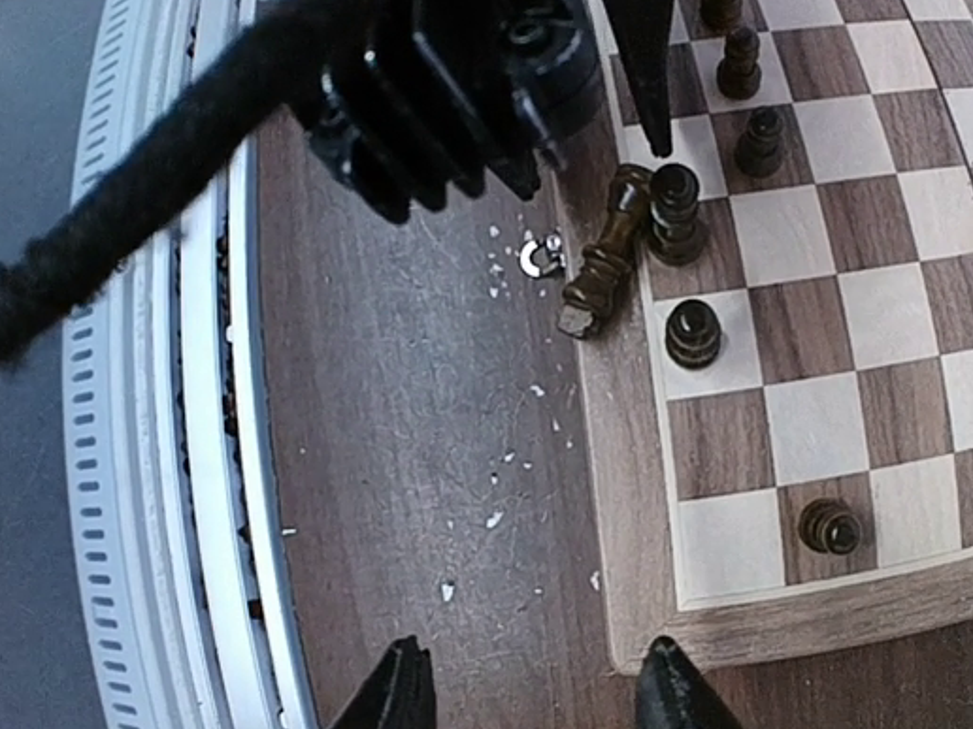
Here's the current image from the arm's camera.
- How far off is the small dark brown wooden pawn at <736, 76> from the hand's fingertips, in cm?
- 18.1 cm
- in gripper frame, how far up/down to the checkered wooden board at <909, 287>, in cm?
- 2.7 cm up
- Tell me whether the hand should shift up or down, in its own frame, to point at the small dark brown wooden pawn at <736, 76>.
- up
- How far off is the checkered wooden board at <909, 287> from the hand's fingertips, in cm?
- 16.0 cm
